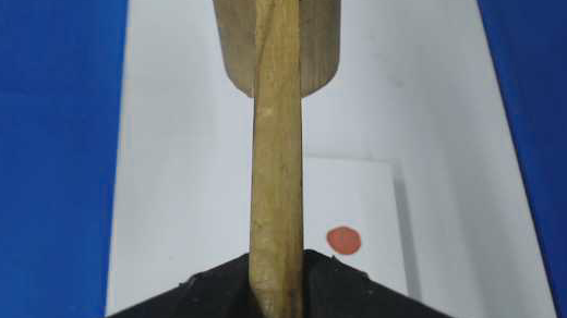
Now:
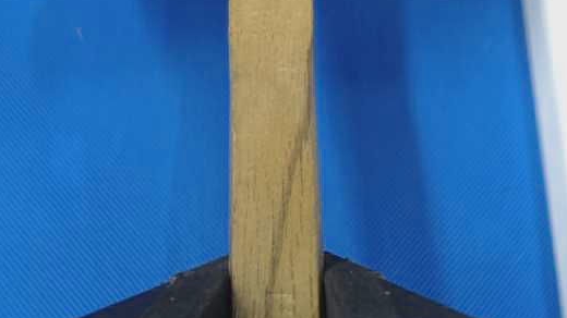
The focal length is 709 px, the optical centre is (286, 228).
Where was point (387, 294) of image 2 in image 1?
on the gripper
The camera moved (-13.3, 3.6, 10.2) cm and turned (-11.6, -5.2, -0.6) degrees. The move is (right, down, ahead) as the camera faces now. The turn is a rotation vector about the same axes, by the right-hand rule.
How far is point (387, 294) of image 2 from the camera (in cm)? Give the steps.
Same point in image 1: it moves with the camera, so can't triangulate
Depth ≈ 11.0 cm
